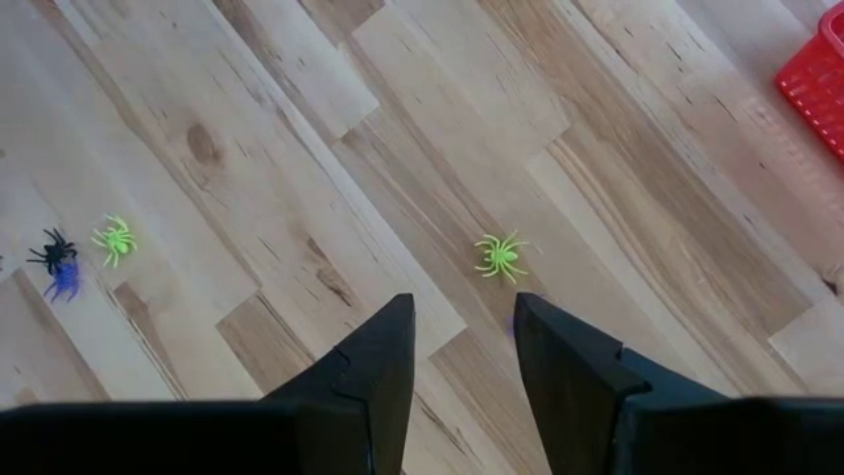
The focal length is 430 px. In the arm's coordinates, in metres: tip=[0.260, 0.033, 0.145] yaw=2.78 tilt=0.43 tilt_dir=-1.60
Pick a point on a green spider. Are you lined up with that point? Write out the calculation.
Green spider: at (499, 251)
Going straight down, the gripper lands at: (483, 280)
Offset right in the image ≈ 0.009 m
Offset up in the image ≈ 0.017 m
Image right, in the arm's axes = (cos(yaw), sin(yaw)) = (cos(2.78), sin(2.78)) = (-0.935, 0.354)
Image up, in the arm's axes = (-sin(yaw), cos(yaw)) = (-0.354, -0.935)
Move = offset right × image right + offset up × image up = 0.009 × (-0.935, 0.354) + 0.017 × (-0.354, -0.935) = (-0.014, -0.013) m
New position = tip + move = (0.260, 0.033) + (-0.014, -0.013) = (0.246, 0.020) m
Distance to move = √((-0.014)² + (-0.013)²) = 0.019 m
Lined up (within 0.02 m)? 0.019 < 0.02, so yes
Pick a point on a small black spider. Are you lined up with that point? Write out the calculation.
Small black spider: at (60, 250)
Going straight down, the gripper lands at: (483, 280)
Offset right in the image ≈ -0.290 m
Offset up in the image ≈ 0.018 m
Image right, in the arm's axes = (cos(yaw), sin(yaw)) = (cos(2.78), sin(2.78)) = (-0.935, 0.354)
Image up, in the arm's axes = (-sin(yaw), cos(yaw)) = (-0.354, -0.935)
Move = offset right × image right + offset up × image up = -0.290 × (-0.935, 0.354) + 0.018 × (-0.354, -0.935) = (0.265, -0.119) m
New position = tip + move = (0.260, 0.033) + (0.265, -0.119) = (0.525, -0.086) m
Distance to move = √(0.265² + (-0.119)²) = 0.290 m
Lined up (within 0.02 m)? 0.290 ≥ 0.02, so no
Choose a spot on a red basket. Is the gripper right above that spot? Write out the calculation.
Red basket: at (810, 78)
Going straight down, the gripper lands at: (483, 280)
Offset right in the image ≈ 0.176 m
Offset up in the image ≈ 0.111 m
Image right, in the arm's axes = (cos(yaw), sin(yaw)) = (cos(2.78), sin(2.78)) = (-0.935, 0.354)
Image up, in the arm's axes = (-sin(yaw), cos(yaw)) = (-0.354, -0.935)
Move = offset right × image right + offset up × image up = 0.176 × (-0.935, 0.354) + 0.111 × (-0.354, -0.935) = (-0.204, -0.041) m
New position = tip + move = (0.260, 0.033) + (-0.204, -0.041) = (0.056, -0.008) m
Distance to move = √((-0.204)² + (-0.041)²) = 0.208 m
Lined up (within 0.02 m)? 0.208 ≥ 0.02, so no
